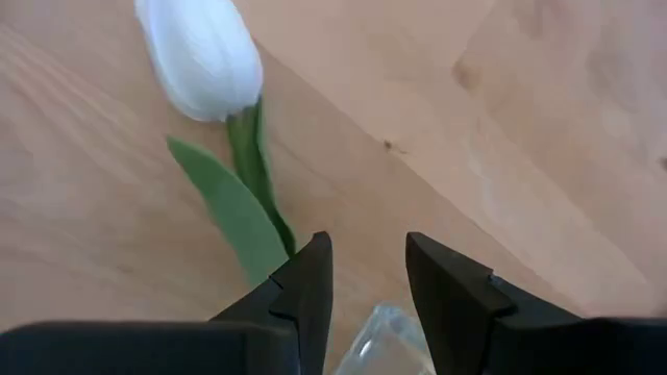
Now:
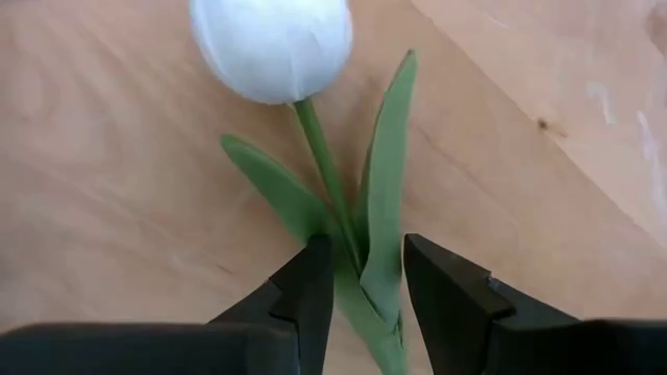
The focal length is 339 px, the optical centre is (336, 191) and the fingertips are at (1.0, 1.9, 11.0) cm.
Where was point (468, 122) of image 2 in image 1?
[330, 144]
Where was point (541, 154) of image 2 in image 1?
[390, 167]
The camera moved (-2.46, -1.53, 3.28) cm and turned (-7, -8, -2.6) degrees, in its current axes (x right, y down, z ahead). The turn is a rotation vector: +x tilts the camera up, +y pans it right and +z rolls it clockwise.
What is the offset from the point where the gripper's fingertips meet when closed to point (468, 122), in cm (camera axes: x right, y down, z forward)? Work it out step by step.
In image 1: (330, 144)
Lens distortion: small
Corrected for the turn = (330, 144) rotated by (7, 8, 2.6) degrees = (381, 101)
Shift in x = 381 - 468 = -87 px
Pixels from centre = 381 - 336 = 45 px
Depth = (focal length × move right - pixels from centre × move ahead) / shift = (339 × (-2.46) - 45 × 3.28) / (-87) = (-833.94 - 147.6) / (-87) = -981.54 / (-87) = 11.3 cm
Right of the camera = (x - centre x) × depth / focal length = (468 - 336) × 11.3 / 339 = 4.4 cm
Down from the camera = (y - centre y) × depth / focal length = (122 - 191) × 11.3 / 339 = -2.3 cm
Offset = (right, down, depth) - fingertips = (4.4, -2.3, 11.3) - (1.0, 1.9, 11.0) = (3.4, -4.2, 0.3) cm
Would closing now pinch that exact spot? no
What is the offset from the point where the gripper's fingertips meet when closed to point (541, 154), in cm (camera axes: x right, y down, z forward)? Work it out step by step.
In image 1: (390, 167)
Lens distortion: small
Corrected for the turn = (390, 167) rotated by (7, 8, 2.6) degrees = (443, 127)
Shift in x = 443 - 541 = -98 px
Pixels from centre = 443 - 336 = 107 px
Depth = (focal length × move right - pixels from centre × move ahead) / shift = (339 × (-2.46) - 107 × 3.28) / (-98) = (-833.94 - 350.96) / (-98) = -1184.9 / (-98) = 12.1 cm
Right of the camera = (x - centre x) × depth / focal length = (541 - 336) × 12.1 / 339 = 7.3 cm
Down from the camera = (y - centre y) × depth / focal length = (154 - 191) × 12.1 / 339 = -1.3 cm
Offset = (right, down, depth) - fingertips = (7.3, -1.3, 12.1) - (1.0, 1.9, 11.0) = (6.3, -3.2, 1.1) cm
Would closing now pinch that exact spot? no
